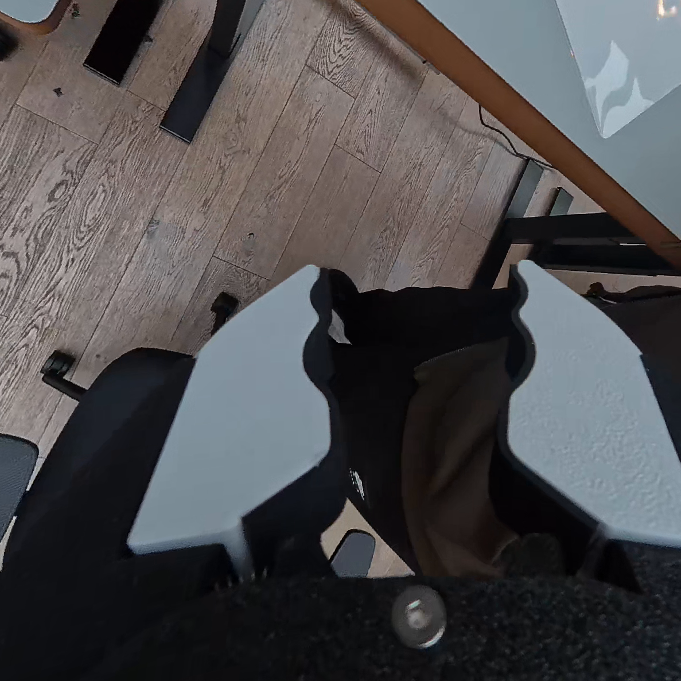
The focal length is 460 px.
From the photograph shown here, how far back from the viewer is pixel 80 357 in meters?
1.292

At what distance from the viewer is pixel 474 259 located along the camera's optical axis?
1577mm

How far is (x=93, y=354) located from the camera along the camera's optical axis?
1297 mm

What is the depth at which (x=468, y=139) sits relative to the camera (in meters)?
1.479

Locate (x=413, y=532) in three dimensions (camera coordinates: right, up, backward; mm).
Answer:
(78, -183, -461)

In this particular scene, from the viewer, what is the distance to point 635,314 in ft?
1.034

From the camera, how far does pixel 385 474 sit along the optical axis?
51.6 cm

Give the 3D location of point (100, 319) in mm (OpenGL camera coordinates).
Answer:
(-571, 66, -1285)

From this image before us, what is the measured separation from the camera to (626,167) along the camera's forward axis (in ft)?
0.832

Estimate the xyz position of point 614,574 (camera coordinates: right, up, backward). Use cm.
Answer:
(3.7, -3.1, -5.9)

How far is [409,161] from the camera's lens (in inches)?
56.48

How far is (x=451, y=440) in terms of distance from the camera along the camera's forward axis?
0.413 m
